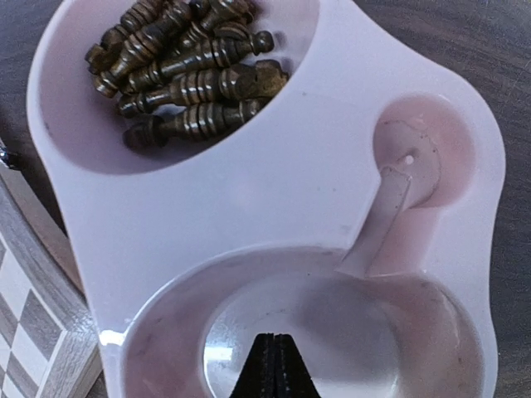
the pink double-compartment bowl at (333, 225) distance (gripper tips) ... 5cm
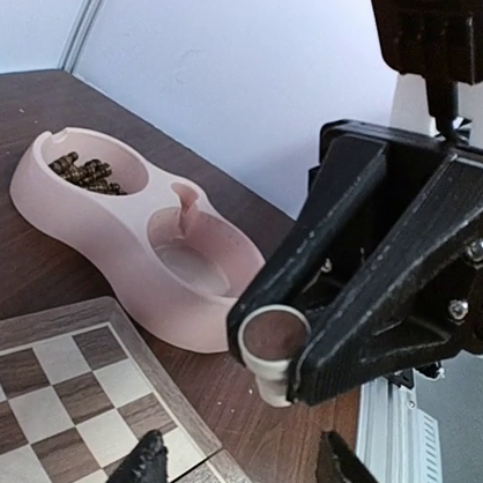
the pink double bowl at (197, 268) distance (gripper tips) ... 31cm
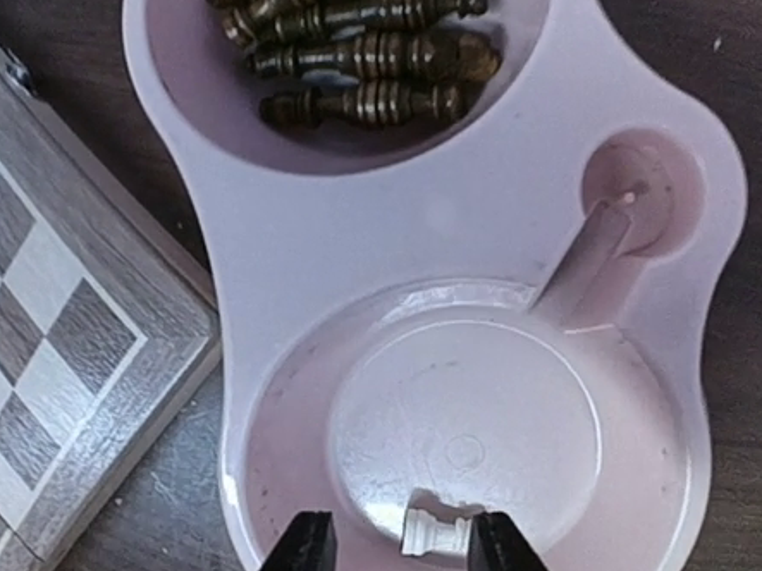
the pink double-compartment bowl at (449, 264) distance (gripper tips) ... 7cm
